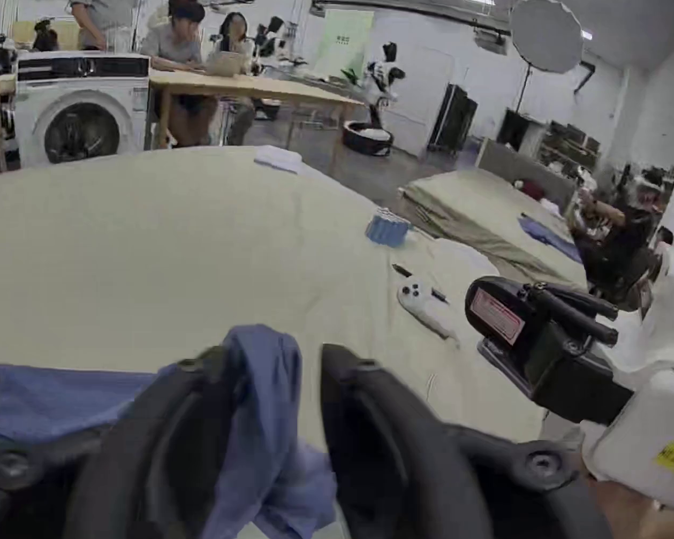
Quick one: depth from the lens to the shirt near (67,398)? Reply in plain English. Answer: Measured from the camera, the shirt near (67,398) is 21.3cm away.
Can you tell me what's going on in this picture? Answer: A dark gripper holds a piece of blue cloth above a pale covered surface, in a busy workshop-like room with people, a washing machine and other equipment in the background.
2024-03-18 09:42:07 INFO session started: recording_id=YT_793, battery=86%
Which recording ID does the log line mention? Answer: The recording ID in the log is YT_793.
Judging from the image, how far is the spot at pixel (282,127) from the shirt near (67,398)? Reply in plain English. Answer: The straight-line distance between the spot at pixel (282,127) and the shirt near (67,398) is 433.9cm.
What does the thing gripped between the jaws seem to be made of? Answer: Soft fabric
